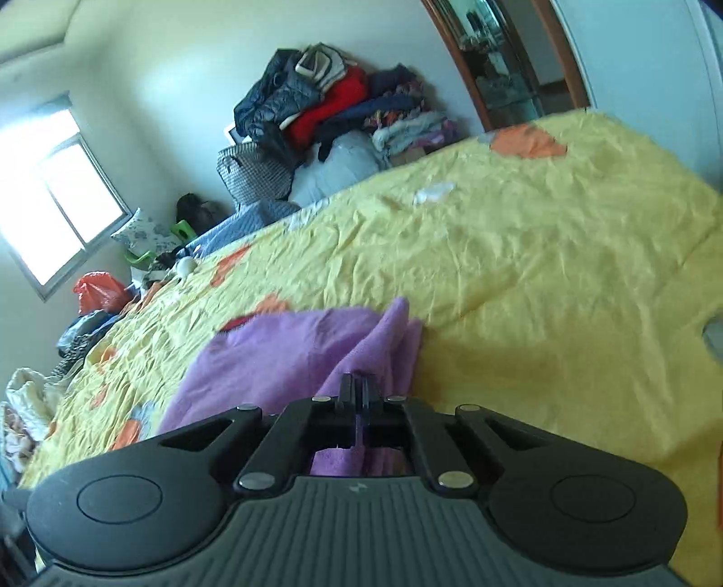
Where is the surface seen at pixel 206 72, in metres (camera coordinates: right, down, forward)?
(-1.224, -1.863, 2.039)

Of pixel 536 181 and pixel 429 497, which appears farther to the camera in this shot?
pixel 536 181

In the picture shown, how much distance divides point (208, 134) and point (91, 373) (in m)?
2.48

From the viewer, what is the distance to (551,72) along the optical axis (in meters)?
2.65

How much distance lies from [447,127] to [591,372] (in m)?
2.08

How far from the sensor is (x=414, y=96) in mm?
1738

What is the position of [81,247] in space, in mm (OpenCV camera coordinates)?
(-2181, -444, 1968)

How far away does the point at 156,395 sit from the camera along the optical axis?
39.1 centimetres

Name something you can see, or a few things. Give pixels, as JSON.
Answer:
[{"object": "window", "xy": [53, 212]}, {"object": "purple cloth", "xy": [279, 356]}]

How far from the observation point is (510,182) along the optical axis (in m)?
0.34

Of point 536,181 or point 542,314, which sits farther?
point 536,181

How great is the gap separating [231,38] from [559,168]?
105.21 inches

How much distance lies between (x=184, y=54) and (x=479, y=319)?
308.0 cm

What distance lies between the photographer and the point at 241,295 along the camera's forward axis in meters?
0.50

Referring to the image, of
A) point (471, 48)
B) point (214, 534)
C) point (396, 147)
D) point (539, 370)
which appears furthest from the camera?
point (471, 48)

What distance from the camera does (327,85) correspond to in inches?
62.69

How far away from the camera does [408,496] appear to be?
2.08 inches

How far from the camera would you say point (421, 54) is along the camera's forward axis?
69.17 inches
